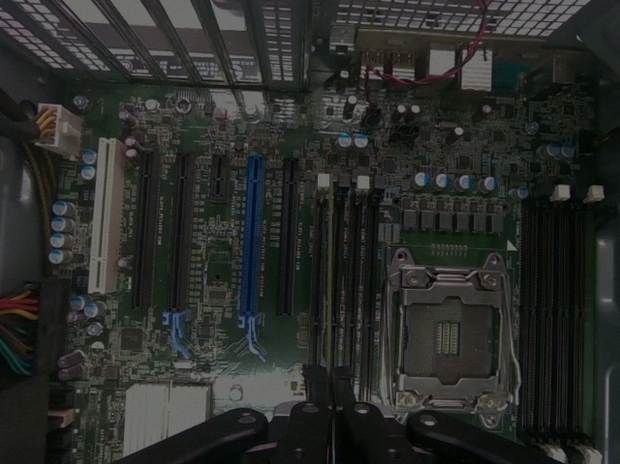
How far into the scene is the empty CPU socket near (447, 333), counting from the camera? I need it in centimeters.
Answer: 22.4 centimetres
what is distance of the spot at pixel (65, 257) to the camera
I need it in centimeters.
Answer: 21.5 centimetres
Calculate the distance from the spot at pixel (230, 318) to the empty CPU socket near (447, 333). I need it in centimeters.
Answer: 12.8 centimetres
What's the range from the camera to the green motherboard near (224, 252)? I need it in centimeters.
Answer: 22.4 centimetres
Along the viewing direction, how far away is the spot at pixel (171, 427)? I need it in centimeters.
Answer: 20.9 centimetres
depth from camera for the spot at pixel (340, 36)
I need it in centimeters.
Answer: 20.2 centimetres
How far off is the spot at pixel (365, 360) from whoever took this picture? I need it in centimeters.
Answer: 22.2 centimetres
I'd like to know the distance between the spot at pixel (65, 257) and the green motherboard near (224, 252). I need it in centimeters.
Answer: 8.9 centimetres
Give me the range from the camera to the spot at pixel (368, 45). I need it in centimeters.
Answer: 20.8 centimetres
